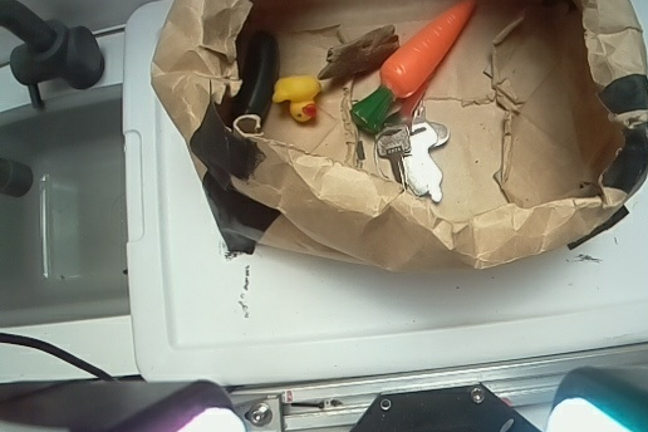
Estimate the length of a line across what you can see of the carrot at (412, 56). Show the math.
Real size ~ 2.8 cm
Endpoints: (401, 46), (431, 75)
Size in pixels = sqrt((431 - 401)**2 + (75 - 46)**2) = 42 px
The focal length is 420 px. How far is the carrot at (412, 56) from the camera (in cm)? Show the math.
Distance = focal length * real size / size in pixels = 420 * 2.8 / 42 = 28.0 cm
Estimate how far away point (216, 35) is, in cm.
21.0
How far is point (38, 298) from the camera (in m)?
0.31
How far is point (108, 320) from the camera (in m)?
0.30
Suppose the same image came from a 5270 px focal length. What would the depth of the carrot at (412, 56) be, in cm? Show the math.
Distance = focal length * real size / size in pixels = 5270 * 2.8 / 42 = 351.3 cm
